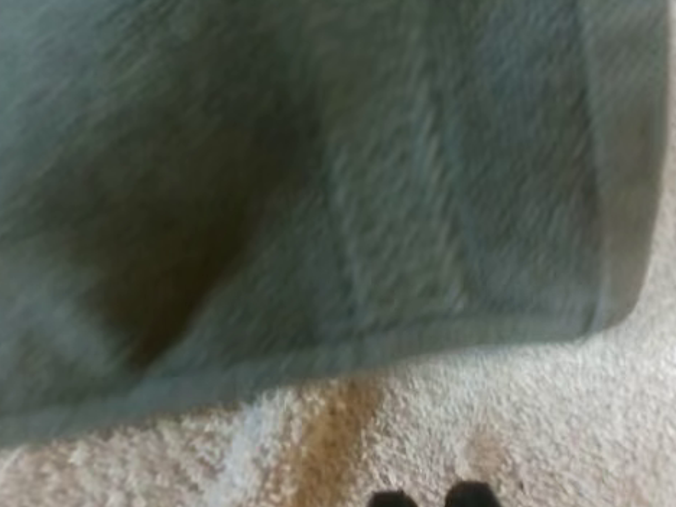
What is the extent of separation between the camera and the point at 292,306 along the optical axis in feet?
0.433

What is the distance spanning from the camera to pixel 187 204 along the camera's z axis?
133mm

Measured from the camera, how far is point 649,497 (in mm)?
190

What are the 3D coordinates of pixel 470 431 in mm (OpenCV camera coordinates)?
(29, 39, 192)

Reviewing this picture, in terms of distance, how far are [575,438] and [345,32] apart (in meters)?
0.108

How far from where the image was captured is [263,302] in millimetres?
132

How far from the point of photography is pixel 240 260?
0.436 feet

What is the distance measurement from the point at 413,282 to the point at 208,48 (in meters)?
0.046

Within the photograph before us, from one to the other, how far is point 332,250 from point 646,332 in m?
0.091

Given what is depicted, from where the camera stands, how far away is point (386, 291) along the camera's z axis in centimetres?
13.1

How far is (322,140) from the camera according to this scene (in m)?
0.131

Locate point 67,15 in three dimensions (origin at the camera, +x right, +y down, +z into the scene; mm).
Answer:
(-39, -34, 132)

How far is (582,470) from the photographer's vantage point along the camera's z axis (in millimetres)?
191

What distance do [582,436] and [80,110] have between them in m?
0.125

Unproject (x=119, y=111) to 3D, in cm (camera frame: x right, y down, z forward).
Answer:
(-3.2, -2.1, 13.2)

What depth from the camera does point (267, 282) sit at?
5.21 inches

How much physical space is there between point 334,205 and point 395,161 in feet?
0.037

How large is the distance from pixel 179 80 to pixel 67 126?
0.057 ft
